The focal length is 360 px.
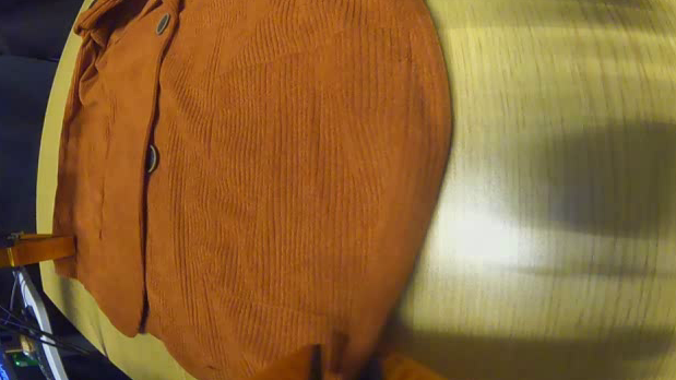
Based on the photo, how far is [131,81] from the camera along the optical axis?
0.265 metres

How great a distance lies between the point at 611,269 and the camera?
0.333 ft

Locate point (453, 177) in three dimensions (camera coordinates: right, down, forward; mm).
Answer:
(48, -6, 138)

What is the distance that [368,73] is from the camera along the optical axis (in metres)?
0.155

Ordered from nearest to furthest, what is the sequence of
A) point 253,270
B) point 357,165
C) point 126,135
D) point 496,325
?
1. point 496,325
2. point 357,165
3. point 253,270
4. point 126,135

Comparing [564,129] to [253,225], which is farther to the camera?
[253,225]

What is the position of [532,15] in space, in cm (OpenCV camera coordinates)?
(8.6, -8.9, 12.0)

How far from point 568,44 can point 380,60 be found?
8.7cm

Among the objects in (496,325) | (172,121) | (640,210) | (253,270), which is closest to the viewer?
(640,210)

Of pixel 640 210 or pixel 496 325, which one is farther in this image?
pixel 496 325

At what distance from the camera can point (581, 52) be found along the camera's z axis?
11.0 centimetres

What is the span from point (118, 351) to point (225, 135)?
0.988 ft

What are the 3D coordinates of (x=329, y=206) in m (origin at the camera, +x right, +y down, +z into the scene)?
(-0.004, 0.009, 0.159)

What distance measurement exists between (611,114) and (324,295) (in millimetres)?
154

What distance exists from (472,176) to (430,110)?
0.035 meters

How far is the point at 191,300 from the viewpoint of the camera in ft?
0.668

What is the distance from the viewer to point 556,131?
11.7 cm

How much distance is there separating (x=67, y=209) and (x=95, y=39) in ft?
0.770

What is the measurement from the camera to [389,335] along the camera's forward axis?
5.77 inches

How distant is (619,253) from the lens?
10.0 cm

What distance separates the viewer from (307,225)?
164 millimetres

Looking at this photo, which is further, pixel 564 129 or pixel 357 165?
pixel 357 165

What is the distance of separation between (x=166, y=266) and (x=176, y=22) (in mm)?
220
